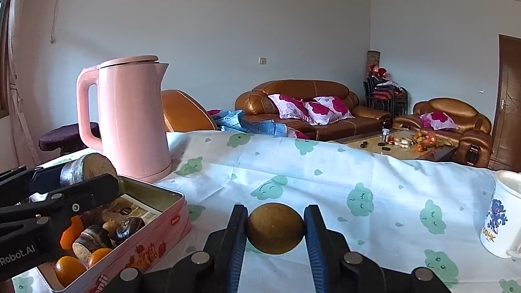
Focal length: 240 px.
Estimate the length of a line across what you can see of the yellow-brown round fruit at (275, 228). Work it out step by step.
Actual size ≈ 2.5 cm
Edge pixels: (275, 202), (275, 254)
Apparent size = 254 - 202 = 52 px
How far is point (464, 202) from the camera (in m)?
0.288
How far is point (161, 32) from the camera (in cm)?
209.6
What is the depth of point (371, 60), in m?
4.202
